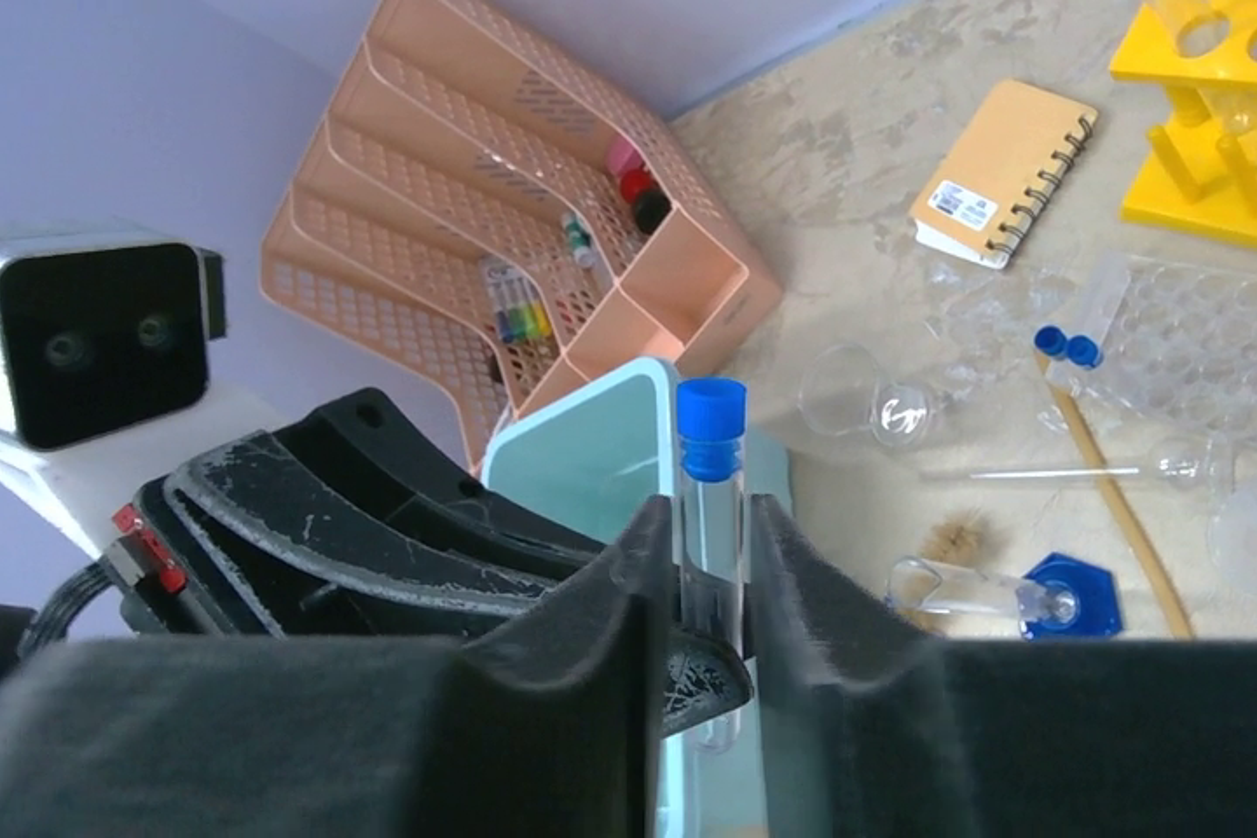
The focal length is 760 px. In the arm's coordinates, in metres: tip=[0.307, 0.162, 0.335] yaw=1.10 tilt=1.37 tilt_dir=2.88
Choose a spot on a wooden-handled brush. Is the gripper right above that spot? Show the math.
Wooden-handled brush: at (1109, 498)
Spot straight below the gripper: (1187, 639)
Offset right in the picture ≈ -0.021 m
Offset up in the picture ≈ 0.074 m
Picture right, in the arm's axes = (cos(yaw), sin(yaw)) = (cos(1.10), sin(1.10)) = (0.454, 0.891)
Picture up, in the arm's axes = (-sin(yaw), cos(yaw)) = (-0.891, 0.454)
Move = offset right × picture right + offset up × picture up = -0.021 × (0.454, 0.891) + 0.074 × (-0.891, 0.454) = (-0.075, 0.015) m
Target = tip + move = (0.307, 0.162) + (-0.075, 0.015) = (0.232, 0.177) m
Distance to move = √((-0.075)² + 0.015²) = 0.076 m
Lined up (within 0.02 m)? 0.076 ≥ 0.02, so no
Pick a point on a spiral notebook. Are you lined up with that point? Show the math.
Spiral notebook: at (1004, 175)
Spot straight below the gripper: (1187, 639)
Offset right in the picture ≈ -0.038 m
Offset up in the picture ≈ 0.285 m
Picture right, in the arm's axes = (cos(yaw), sin(yaw)) = (cos(1.10), sin(1.10)) = (0.454, 0.891)
Picture up, in the arm's axes = (-sin(yaw), cos(yaw)) = (-0.891, 0.454)
Move = offset right × picture right + offset up × picture up = -0.038 × (0.454, 0.891) + 0.285 × (-0.891, 0.454) = (-0.271, 0.096) m
Target = tip + move = (0.307, 0.162) + (-0.271, 0.096) = (0.036, 0.258) m
Distance to move = √((-0.271)² + 0.096²) = 0.288 m
Lined up (within 0.02 m)? 0.288 ≥ 0.02, so no
